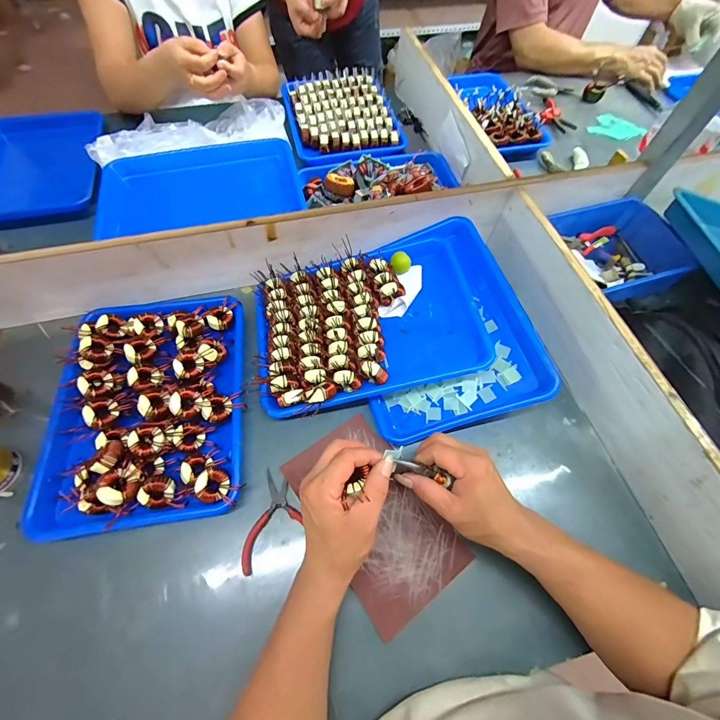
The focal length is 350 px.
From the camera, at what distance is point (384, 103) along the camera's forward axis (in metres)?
0.857

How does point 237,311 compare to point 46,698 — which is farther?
point 237,311

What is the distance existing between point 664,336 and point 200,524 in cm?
70.3

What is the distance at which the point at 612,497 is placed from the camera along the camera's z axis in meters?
0.465

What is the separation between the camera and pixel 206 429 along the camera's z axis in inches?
18.57

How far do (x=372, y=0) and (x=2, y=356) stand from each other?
1.527 m

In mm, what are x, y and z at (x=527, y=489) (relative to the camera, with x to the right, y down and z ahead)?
(226, 174, 466)

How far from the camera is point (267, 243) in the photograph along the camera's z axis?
54.1 cm

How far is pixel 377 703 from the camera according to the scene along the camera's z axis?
0.357m

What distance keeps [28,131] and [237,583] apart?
1197mm

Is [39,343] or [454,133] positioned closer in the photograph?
[39,343]

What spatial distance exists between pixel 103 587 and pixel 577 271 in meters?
0.718

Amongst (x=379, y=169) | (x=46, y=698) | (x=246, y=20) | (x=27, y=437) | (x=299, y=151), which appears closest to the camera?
(x=46, y=698)

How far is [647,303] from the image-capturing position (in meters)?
0.646

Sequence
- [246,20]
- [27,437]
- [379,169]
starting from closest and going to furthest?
1. [27,437]
2. [379,169]
3. [246,20]

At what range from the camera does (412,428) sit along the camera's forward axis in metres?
0.489

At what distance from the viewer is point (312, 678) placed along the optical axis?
32.2cm

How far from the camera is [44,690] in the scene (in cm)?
35.9

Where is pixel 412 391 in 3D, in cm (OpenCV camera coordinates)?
(7.7, 4.6, 50.3)

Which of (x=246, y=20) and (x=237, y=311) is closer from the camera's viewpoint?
(x=237, y=311)

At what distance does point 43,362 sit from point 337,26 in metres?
1.406

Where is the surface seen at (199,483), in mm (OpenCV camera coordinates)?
(-192, 148, 414)

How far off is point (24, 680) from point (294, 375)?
1.446ft
